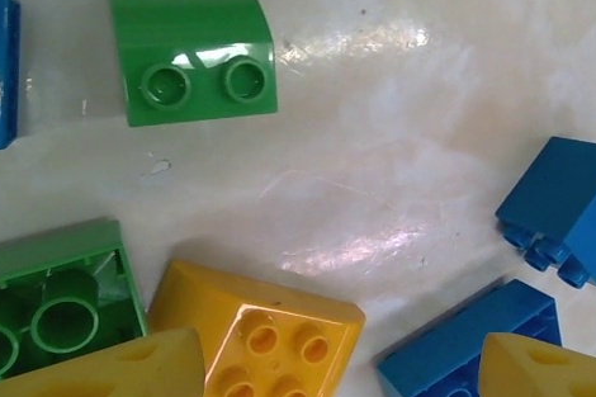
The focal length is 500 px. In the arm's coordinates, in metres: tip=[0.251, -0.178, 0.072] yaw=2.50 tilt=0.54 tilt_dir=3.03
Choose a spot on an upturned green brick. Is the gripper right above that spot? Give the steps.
Upturned green brick: pixel (29, 303)
Where the gripper would land: (248, 257)
Offset right in the image ~ -0.054 m
Offset up in the image ~ 0.001 m
Image right, in the arm's axes = (cos(yaw), sin(yaw)) = (cos(2.50), sin(2.50)) = (-0.801, 0.598)
Image up, in the arm's axes = (-sin(yaw), cos(yaw)) = (-0.598, -0.801)
Move = offset right * image right + offset up * image up = -0.054 * (-0.801, 0.598) + 0.001 * (-0.598, -0.801) = (0.043, -0.033) m
Goal = tip + move = (0.251, -0.178) + (0.043, -0.033) = (0.294, -0.211) m
Length of the move = sqrt(0.043**2 + (-0.033)**2) = 0.054 m
Lined up (within 0.02 m)? 0.054 >= 0.02, so no
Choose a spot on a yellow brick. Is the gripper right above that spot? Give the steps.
Yellow brick: pixel (259, 353)
Where the gripper would land: (248, 257)
Offset right in the image ~ -0.004 m
Offset up in the image ~ -0.018 m
Image right, in the arm's axes = (cos(yaw), sin(yaw)) = (cos(2.50), sin(2.50)) = (-0.801, 0.598)
Image up, in the arm's axes = (-sin(yaw), cos(yaw)) = (-0.598, -0.801)
Move = offset right * image right + offset up * image up = -0.004 * (-0.801, 0.598) + (-0.018) * (-0.598, -0.801) = (0.014, 0.012) m
Goal = tip + move = (0.251, -0.178) + (0.014, 0.012) = (0.265, -0.166) m
Length of the move = sqrt(0.014**2 + 0.012**2) = 0.018 m
Lined up (within 0.02 m)? 0.018 < 0.02, so yes
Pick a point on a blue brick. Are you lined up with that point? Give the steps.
Blue brick: pixel (467, 379)
Where the gripper would land: (248, 257)
Offset right in the image ~ 0.067 m
Offset up in the image ~ -0.048 m
Image right, in the arm's axes = (cos(yaw), sin(yaw)) = (cos(2.50), sin(2.50)) = (-0.801, 0.598)
Image up, in the arm's axes = (-sin(yaw), cos(yaw)) = (-0.598, -0.801)
Move = offset right * image right + offset up * image up = 0.067 * (-0.801, 0.598) + (-0.048) * (-0.598, -0.801) = (-0.025, 0.079) m
Goal = tip + move = (0.251, -0.178) + (-0.025, 0.079) = (0.226, -0.099) m
Length of the move = sqrt((-0.025)**2 + 0.079**2) = 0.083 m
Lined up (within 0.02 m)? 0.083 >= 0.02, so no
